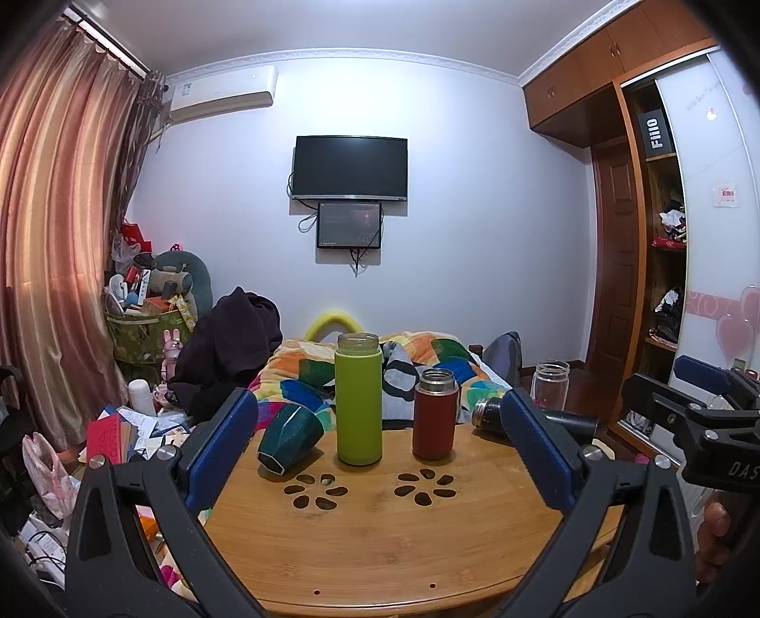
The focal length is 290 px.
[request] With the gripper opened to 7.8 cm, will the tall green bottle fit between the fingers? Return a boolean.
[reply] true
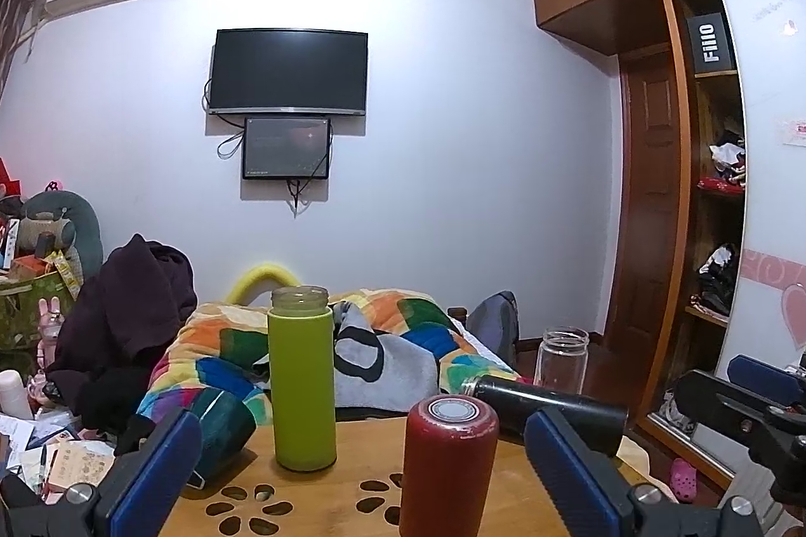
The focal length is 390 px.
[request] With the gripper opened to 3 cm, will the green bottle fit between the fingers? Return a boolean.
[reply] false
